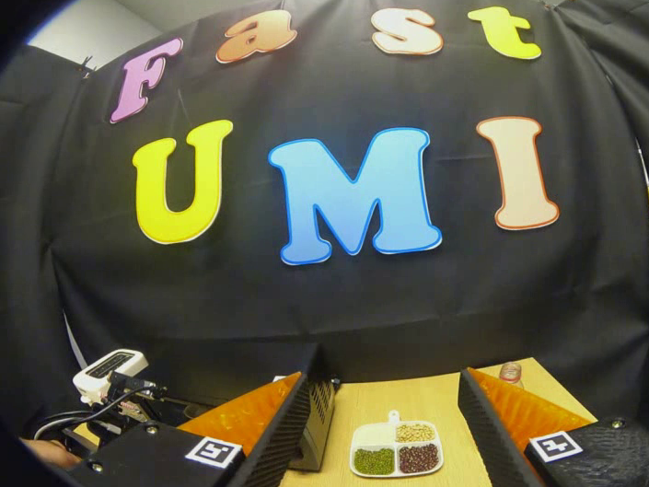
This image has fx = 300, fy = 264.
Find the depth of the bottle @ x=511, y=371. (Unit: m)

Looks like 0.304 metres.

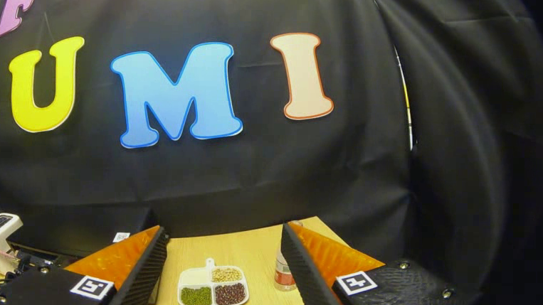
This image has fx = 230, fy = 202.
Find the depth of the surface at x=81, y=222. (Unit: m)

Looks like 0.366 metres.

